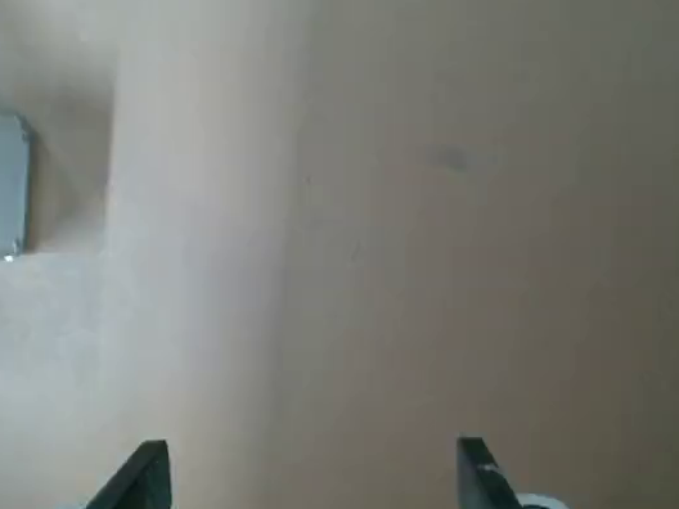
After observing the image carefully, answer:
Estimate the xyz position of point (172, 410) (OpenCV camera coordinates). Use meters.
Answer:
(-0.204, 0.192, 0.605)

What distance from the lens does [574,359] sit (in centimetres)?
56.6

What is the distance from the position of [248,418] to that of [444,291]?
0.921 feet

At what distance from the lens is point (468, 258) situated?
1.844 feet

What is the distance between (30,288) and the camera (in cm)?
60.1

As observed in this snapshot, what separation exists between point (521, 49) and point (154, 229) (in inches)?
17.89

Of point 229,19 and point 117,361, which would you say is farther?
point 117,361

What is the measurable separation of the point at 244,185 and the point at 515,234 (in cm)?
30.9

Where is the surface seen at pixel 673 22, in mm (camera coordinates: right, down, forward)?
(350, -243, 521)

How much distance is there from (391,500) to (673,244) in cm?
44.2

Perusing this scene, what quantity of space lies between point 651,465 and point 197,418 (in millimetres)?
547

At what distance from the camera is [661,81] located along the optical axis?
0.528 m

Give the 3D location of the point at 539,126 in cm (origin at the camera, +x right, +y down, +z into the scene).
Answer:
(21.8, -13.9, 54.2)

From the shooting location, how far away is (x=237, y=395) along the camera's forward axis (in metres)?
0.598

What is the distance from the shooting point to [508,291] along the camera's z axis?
563 millimetres

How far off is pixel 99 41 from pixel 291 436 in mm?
507

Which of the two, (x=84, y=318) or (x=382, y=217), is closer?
(x=382, y=217)

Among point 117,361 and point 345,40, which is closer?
point 345,40

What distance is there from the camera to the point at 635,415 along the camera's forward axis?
56.9 centimetres

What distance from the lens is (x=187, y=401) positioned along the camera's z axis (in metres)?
0.603

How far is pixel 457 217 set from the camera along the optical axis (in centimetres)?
55.8
